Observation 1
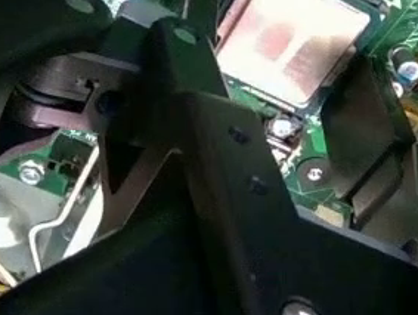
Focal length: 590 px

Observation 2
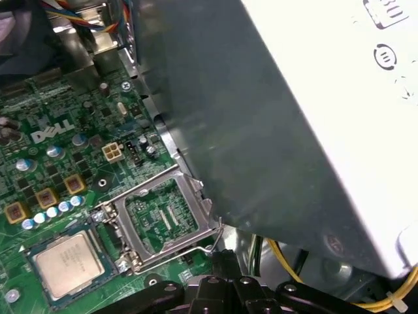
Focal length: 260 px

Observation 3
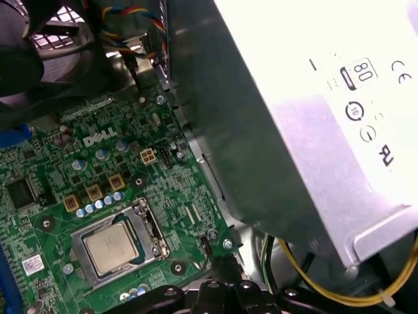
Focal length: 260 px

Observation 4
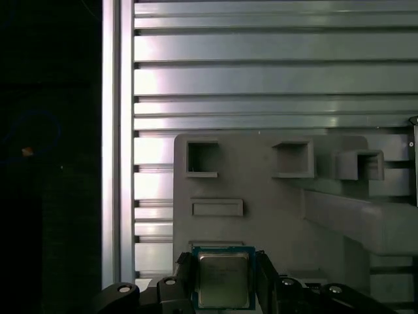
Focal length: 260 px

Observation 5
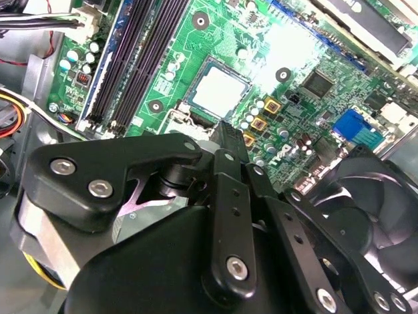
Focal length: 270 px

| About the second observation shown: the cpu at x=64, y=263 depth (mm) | 157 |
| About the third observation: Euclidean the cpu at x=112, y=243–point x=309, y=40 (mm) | 185 |
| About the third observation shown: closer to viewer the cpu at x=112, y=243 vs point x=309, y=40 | point x=309, y=40 |
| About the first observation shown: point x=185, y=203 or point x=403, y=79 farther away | point x=403, y=79 |
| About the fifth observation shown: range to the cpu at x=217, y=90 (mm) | 209 |
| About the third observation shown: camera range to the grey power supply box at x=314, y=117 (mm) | 80 |
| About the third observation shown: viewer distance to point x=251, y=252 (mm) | 222 |
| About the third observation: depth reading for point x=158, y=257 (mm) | 201 |
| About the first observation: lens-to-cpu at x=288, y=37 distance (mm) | 147 |
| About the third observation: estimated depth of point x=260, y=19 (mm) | 82 |
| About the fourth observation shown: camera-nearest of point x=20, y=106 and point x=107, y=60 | point x=107, y=60 |
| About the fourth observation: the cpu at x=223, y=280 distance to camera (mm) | 142 |
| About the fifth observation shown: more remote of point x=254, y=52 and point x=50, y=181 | point x=254, y=52 |
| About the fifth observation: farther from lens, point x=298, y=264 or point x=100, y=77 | point x=100, y=77 |
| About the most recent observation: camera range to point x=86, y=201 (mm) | 66 |
